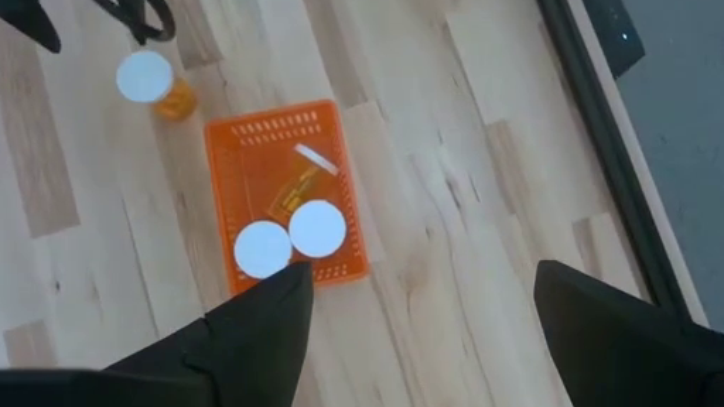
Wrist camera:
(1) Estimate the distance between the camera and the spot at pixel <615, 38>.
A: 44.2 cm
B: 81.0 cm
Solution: B
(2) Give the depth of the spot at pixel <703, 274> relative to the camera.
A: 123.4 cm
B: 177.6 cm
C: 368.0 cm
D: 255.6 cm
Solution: A
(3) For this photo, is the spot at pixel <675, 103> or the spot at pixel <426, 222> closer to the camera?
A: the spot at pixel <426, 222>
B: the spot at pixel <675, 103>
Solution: A
